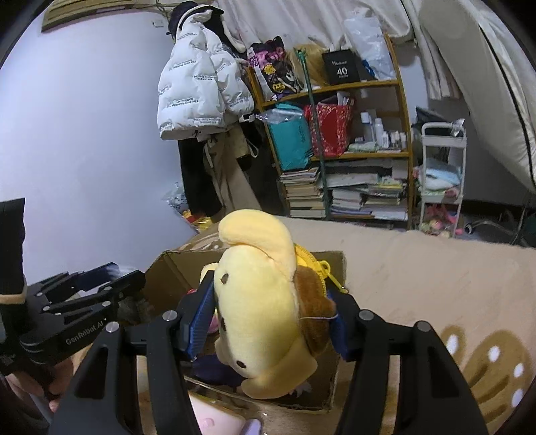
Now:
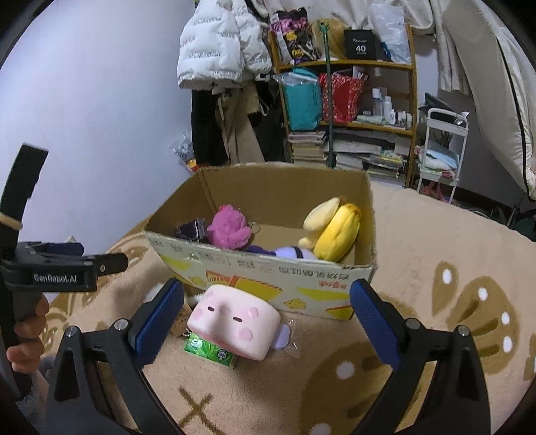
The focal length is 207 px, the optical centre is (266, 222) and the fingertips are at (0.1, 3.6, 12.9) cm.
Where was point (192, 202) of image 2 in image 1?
[162, 282]
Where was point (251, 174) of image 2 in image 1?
[212, 256]
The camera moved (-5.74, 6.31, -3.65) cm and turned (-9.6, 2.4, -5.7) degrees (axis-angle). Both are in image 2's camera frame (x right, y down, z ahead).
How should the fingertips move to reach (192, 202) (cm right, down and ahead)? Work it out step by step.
Match in image 1: (162, 282)
Lens distortion: too large to triangulate
Estimated depth ~ 30.1 cm
Right of the camera ~ -11.4 cm
Down from the camera ~ -2.9 cm
From the fingertips = (right, down, depth) - fingertips = (-11.4, -2.9, 30.1) - (0.1, 3.6, 12.9) = (-11.5, -6.5, 17.2) cm
Between the fingers? no
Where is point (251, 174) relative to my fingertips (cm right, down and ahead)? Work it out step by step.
Match in image 1: (212, 256)
Lens distortion: small
Corrected for the turn = (212, 256) rotated by (9.6, -2.4, 5.7) degrees = (202, 215)
Shift in x = 202 - 251 = -49 px
Pixels from centre = 202 - 266 = -64 px
Depth = (focal length * move right - pixels from centre * move ahead) / shift = (207 * (-5.74) - (-64) * (-3.65)) / (-49) = (-1188.18 - 233.6) / (-49) = -1421.78 / (-49) = 29.0 cm
Right of the camera ~ -2.2 cm
Down from the camera ~ -6.9 cm
From the fingertips = (right, down, depth) - fingertips = (-2.2, -6.9, 29.0) - (0.1, 3.6, 12.9) = (-2.3, -10.5, 16.1) cm
Between the fingers? no
